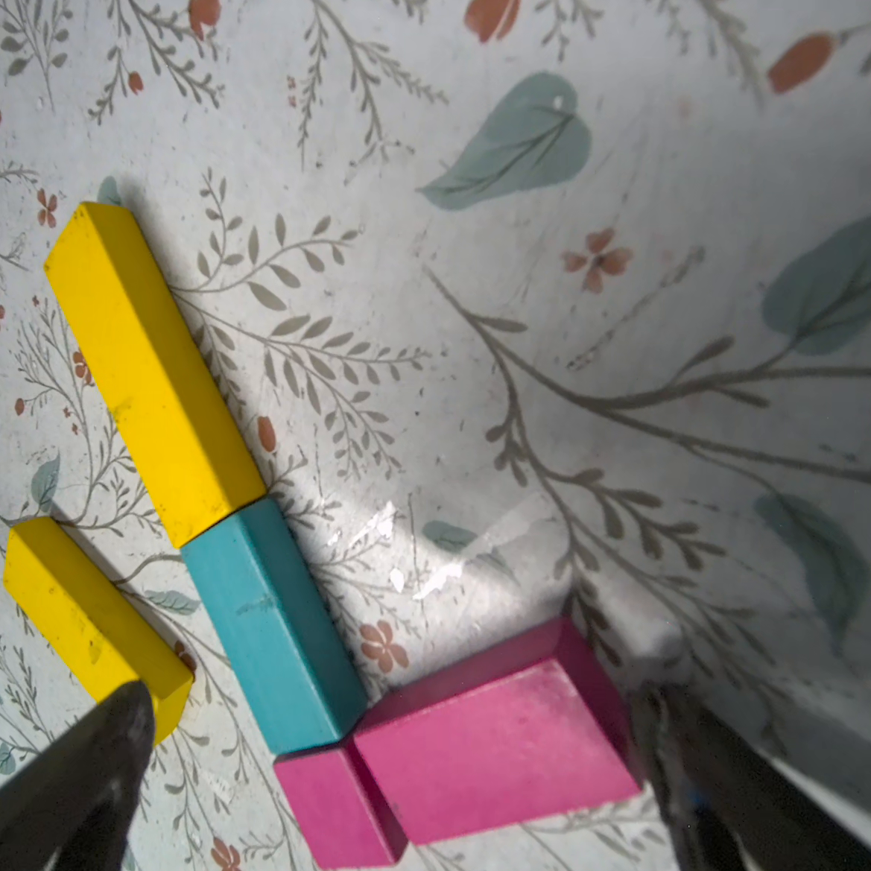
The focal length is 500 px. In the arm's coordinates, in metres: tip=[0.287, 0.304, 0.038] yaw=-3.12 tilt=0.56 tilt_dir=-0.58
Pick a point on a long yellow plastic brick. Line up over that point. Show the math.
Long yellow plastic brick: at (153, 375)
Spot straight below the gripper: (468, 633)
Gap right in the image ≈ -0.085 m
Gap up in the image ≈ 0.056 m
Image right, in the arm's axes = (cos(yaw), sin(yaw)) = (cos(-3.12), sin(-3.12)) = (-1.000, -0.022)
Image up, in the arm's axes = (-sin(yaw), cos(yaw)) = (0.022, -1.000)
Move = gap right × image right + gap up × image up = -0.085 × (-1.000, -0.022) + 0.056 × (0.022, -1.000) = (0.086, -0.054) m
Target = tip + move = (0.287, 0.304) + (0.086, -0.054) = (0.373, 0.250) m
Length of the move = √(0.086² + (-0.054)²) = 0.102 m
Lined up already (within 0.02 m)? 0.102 ≥ 0.02, so no
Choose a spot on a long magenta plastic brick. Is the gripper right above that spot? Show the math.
Long magenta plastic brick: at (492, 749)
Spot straight below the gripper: (468, 633)
Gap right in the image ≈ 0.011 m
Gap up in the image ≈ -0.014 m
Image right, in the arm's axes = (cos(yaw), sin(yaw)) = (cos(-3.12), sin(-3.12)) = (-1.000, -0.022)
Image up, in the arm's axes = (-sin(yaw), cos(yaw)) = (0.022, -1.000)
Move = gap right × image right + gap up × image up = 0.011 × (-1.000, -0.022) + (-0.014) × (0.022, -1.000) = (-0.011, 0.014) m
Target = tip + move = (0.287, 0.304) + (-0.011, 0.014) = (0.276, 0.318) m
Length of the move = √((-0.011)² + 0.014²) = 0.018 m
Lined up (within 0.02 m)? 0.018 < 0.02, so yes
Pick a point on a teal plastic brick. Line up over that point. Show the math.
Teal plastic brick: at (272, 621)
Spot straight below the gripper: (468, 633)
Gap right in the image ≈ -0.048 m
Gap up in the image ≈ -0.002 m
Image right, in the arm's axes = (cos(yaw), sin(yaw)) = (cos(-3.12), sin(-3.12)) = (-1.000, -0.022)
Image up, in the arm's axes = (-sin(yaw), cos(yaw)) = (0.022, -1.000)
Move = gap right × image right + gap up × image up = -0.048 × (-1.000, -0.022) + (-0.002) × (0.022, -1.000) = (0.048, 0.003) m
Target = tip + move = (0.287, 0.304) + (0.048, 0.003) = (0.335, 0.307) m
Length of the move = √(0.048² + 0.003²) = 0.048 m
Lined up already (within 0.02 m)? 0.048 ≥ 0.02, so no
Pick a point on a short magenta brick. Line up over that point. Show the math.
Short magenta brick: at (334, 807)
Spot straight below the gripper: (468, 633)
Gap right in the image ≈ -0.031 m
Gap up in the image ≈ -0.047 m
Image right, in the arm's axes = (cos(yaw), sin(yaw)) = (cos(-3.12), sin(-3.12)) = (-1.000, -0.022)
Image up, in the arm's axes = (-sin(yaw), cos(yaw)) = (0.022, -1.000)
Move = gap right × image right + gap up × image up = -0.031 × (-1.000, -0.022) + (-0.047) × (0.022, -1.000) = (0.030, 0.048) m
Target = tip + move = (0.287, 0.304) + (0.030, 0.048) = (0.317, 0.352) m
Length of the move = √(0.030² + 0.048²) = 0.057 m
Lined up already (within 0.02 m)? 0.057 ≥ 0.02, so no
